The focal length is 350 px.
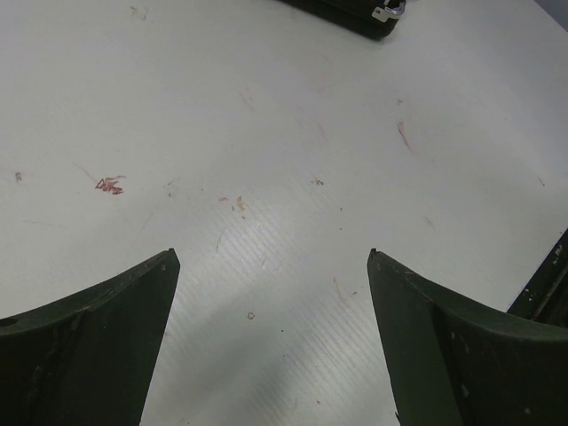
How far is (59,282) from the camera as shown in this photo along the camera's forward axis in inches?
7.33

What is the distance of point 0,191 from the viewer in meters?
0.196

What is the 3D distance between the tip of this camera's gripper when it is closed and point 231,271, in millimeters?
71

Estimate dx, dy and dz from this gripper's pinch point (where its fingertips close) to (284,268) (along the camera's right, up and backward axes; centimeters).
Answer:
(0.5, -1.4, -7.4)

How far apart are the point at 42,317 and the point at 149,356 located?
1.91 inches

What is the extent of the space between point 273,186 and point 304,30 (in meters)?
0.165

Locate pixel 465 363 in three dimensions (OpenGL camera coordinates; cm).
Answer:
(3.6, -2.9, -6.9)

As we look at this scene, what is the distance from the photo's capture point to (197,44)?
0.898 ft

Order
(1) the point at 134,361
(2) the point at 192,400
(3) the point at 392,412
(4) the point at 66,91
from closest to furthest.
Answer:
(1) the point at 134,361 < (2) the point at 192,400 < (3) the point at 392,412 < (4) the point at 66,91

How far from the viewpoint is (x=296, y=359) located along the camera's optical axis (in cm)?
20.4

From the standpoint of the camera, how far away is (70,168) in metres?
0.211

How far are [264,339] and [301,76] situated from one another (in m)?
0.210

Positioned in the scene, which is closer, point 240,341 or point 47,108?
point 240,341

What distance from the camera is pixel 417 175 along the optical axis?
283mm

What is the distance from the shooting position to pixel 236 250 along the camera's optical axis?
0.219m

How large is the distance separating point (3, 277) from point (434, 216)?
28.2cm

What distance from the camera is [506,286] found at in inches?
10.47

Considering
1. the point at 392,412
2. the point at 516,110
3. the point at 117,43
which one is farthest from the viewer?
the point at 516,110

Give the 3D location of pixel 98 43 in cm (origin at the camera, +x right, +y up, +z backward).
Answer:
(-13.7, 12.7, -25.0)

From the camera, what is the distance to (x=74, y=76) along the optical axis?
0.235 m

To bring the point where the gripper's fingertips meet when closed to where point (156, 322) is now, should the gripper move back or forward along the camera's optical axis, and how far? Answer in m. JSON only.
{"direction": "back", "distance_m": 0.022}

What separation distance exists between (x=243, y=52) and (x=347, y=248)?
0.180 meters

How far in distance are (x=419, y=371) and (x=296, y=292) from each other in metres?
0.129

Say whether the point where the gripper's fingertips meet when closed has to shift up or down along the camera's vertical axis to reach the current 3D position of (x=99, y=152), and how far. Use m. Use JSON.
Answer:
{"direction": "up", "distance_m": 0.060}

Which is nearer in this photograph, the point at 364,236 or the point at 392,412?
the point at 392,412

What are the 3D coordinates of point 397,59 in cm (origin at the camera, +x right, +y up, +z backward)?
(10.6, 15.1, -33.1)

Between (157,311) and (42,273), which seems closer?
(157,311)
